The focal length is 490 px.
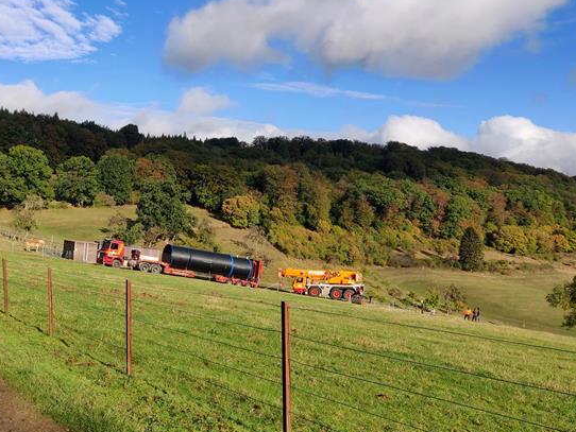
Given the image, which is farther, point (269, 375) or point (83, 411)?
point (269, 375)

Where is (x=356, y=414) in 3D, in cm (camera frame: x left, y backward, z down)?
(-117, -845, 345)

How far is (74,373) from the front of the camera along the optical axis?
888cm

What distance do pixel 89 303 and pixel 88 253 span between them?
34.4 m

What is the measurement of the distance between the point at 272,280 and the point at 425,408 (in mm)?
59976

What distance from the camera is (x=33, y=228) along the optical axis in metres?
71.5

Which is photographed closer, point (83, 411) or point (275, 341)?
point (83, 411)

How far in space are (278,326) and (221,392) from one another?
878 cm

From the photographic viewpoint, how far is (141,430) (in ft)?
21.3

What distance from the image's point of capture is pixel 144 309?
60.2 feet

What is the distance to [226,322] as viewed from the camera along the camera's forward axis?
16873 mm

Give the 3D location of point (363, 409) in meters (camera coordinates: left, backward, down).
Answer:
(-1.37, -8.92, 3.54)

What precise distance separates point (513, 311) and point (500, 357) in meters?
65.2

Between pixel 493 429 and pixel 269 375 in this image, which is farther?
pixel 269 375

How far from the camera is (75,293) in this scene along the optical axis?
2105cm

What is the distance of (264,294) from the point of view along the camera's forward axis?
37.5 meters

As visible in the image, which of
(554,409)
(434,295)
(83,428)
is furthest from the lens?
(434,295)

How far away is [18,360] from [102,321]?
5.37 metres

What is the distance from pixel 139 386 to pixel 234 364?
10.4ft

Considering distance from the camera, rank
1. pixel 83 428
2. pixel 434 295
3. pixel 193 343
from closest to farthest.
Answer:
1. pixel 83 428
2. pixel 193 343
3. pixel 434 295

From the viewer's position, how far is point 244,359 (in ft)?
38.8

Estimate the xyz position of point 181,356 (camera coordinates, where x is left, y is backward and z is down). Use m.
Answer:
(2.55, -11.32, 3.34)

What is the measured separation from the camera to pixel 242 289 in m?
40.5
